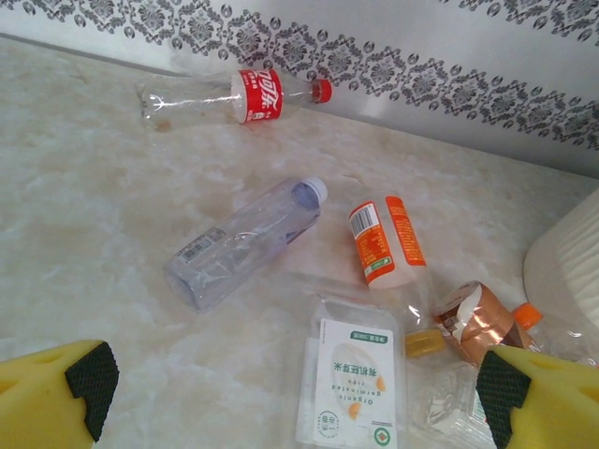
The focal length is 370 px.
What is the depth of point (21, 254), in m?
0.321
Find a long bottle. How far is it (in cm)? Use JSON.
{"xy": [217, 262], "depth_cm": 30.1}
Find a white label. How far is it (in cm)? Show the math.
Pixel: (354, 399)
Opposite edges: (316, 382), (394, 386)
Apparent span = sqrt((394 - 316)**2 + (386 - 382)**2) = 78 px
Actual span ~ 5.9 cm
Depth = focal length * actual span / apparent span = 370 * 5.9 / 78 = 28.0 cm
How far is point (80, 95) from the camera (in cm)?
44.3
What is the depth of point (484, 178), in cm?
52.0
